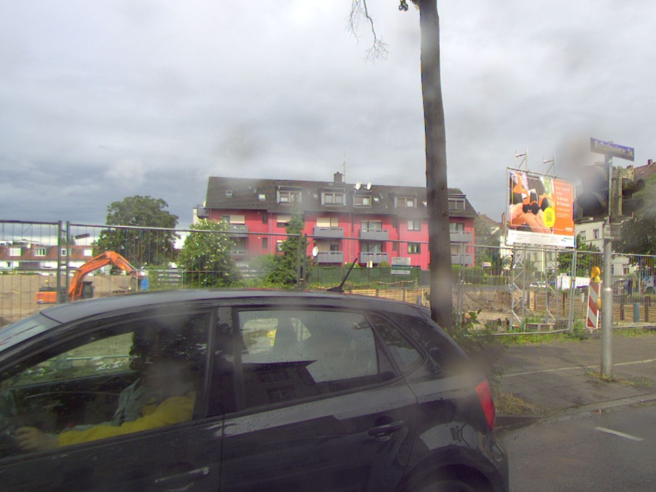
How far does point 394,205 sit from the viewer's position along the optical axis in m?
66.0

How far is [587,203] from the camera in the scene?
7521 mm

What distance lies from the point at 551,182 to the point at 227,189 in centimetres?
5253

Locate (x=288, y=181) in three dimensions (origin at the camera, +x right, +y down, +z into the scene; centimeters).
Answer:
(-491, -790, 6764)

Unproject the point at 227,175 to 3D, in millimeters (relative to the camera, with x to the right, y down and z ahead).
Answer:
(-12444, -8525, 67369)

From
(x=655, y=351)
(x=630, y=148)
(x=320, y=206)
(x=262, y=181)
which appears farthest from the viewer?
(x=262, y=181)

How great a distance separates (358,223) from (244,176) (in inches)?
609

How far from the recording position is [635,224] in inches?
1753

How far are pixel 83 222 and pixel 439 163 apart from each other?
4825 millimetres

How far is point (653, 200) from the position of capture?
137ft

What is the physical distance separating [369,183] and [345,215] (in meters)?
8.52

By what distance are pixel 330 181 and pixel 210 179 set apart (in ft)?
49.7

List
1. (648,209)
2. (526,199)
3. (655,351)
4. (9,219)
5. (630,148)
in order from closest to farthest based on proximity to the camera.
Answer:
(9,219)
(630,148)
(655,351)
(526,199)
(648,209)

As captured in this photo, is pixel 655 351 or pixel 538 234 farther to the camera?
pixel 538 234

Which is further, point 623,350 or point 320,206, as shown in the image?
point 320,206

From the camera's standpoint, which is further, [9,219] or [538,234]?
[538,234]

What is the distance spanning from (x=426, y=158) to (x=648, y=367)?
17.4 ft

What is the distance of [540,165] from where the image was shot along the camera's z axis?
15795 millimetres

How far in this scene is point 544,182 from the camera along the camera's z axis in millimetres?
15113

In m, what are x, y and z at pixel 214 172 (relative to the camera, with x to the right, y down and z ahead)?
(-14.15, -8.82, 67.23)

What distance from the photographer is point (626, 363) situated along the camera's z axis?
816 cm

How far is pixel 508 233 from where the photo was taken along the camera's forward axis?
14.5 m

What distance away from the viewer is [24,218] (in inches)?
281
